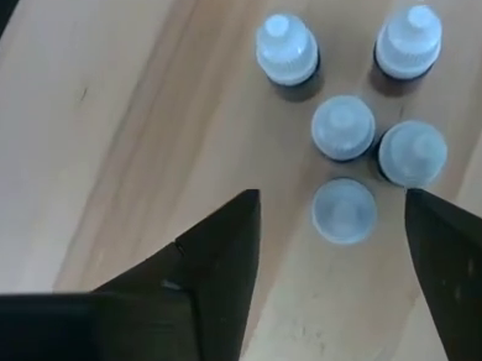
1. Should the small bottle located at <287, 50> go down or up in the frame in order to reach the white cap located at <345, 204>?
down
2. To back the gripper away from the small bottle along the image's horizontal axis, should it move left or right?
right
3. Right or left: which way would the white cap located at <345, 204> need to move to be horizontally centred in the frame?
left
